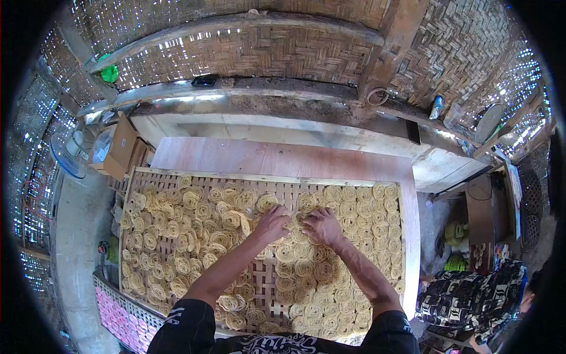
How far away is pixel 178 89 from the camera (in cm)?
61.0

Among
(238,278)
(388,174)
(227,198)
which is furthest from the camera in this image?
(388,174)

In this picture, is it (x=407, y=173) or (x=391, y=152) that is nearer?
(x=407, y=173)

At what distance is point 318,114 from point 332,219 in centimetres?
43.3

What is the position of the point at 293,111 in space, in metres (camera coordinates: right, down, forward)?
(0.038, -0.260, 0.715)

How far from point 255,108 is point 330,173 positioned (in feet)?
1.323

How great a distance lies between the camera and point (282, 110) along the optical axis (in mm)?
715

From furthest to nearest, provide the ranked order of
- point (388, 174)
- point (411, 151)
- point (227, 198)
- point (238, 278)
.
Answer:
point (411, 151)
point (388, 174)
point (227, 198)
point (238, 278)

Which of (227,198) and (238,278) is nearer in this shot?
(238,278)

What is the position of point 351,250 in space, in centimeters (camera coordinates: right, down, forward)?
(18.5, 20.8, 44.2)

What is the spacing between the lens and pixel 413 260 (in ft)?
1.715

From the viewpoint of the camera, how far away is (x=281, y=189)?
25.13 inches

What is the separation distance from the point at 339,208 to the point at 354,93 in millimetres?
455

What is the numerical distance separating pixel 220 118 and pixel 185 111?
0.178 meters

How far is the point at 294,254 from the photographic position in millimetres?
545

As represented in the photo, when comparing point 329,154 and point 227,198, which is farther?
point 329,154

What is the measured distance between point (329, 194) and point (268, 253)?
11.54 inches

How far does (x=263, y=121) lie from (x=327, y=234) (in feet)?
1.677

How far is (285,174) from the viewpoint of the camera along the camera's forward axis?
662mm

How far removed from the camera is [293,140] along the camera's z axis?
85.4 cm

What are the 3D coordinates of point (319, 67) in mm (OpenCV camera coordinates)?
(135, -407, 593)

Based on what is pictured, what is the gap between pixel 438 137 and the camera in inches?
28.18

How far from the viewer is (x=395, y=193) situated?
2.036 ft
